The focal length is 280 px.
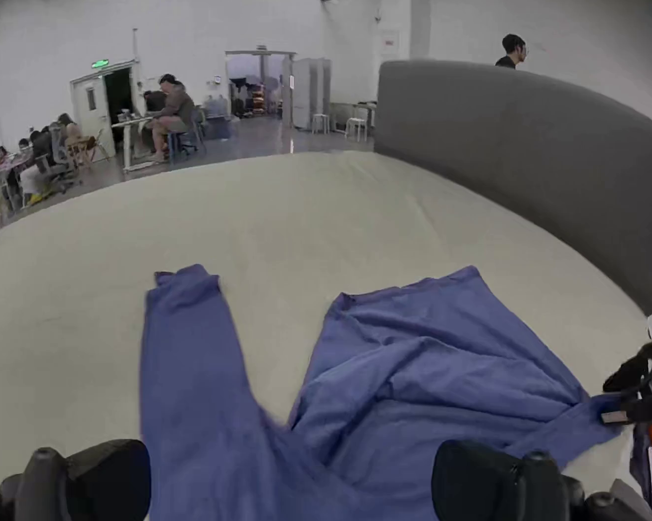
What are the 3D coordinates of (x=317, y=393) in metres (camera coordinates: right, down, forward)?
(-0.006, 0.129, 0.253)

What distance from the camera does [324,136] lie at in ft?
19.241

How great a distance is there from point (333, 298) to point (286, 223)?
0.866ft

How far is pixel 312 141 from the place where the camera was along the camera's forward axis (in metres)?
5.240

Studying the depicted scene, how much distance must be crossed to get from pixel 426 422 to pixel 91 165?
21.172ft

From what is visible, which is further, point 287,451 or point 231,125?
point 231,125

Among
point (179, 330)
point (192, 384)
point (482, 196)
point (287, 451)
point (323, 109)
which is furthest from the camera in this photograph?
point (323, 109)

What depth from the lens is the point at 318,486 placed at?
0.594ft

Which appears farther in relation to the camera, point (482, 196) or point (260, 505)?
point (482, 196)

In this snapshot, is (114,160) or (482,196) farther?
(114,160)

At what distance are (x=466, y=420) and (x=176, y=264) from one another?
0.493m

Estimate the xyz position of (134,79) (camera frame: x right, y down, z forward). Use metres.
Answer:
(-3.854, -4.164, 4.411)

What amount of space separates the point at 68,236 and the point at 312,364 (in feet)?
2.504

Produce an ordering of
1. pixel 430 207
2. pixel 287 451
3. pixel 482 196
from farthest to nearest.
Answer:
pixel 482 196 → pixel 430 207 → pixel 287 451

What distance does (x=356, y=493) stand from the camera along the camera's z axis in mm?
178

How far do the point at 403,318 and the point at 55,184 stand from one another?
4.946 meters

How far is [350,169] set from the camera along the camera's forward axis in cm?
109.3

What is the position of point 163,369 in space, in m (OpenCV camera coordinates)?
(-0.181, 0.117, 0.261)

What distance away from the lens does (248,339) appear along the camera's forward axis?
32.2 cm

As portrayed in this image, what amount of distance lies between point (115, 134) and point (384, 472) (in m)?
7.354

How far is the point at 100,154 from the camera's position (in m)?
4.478

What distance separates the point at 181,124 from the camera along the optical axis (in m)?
3.190

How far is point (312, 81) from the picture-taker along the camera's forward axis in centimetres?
575.6
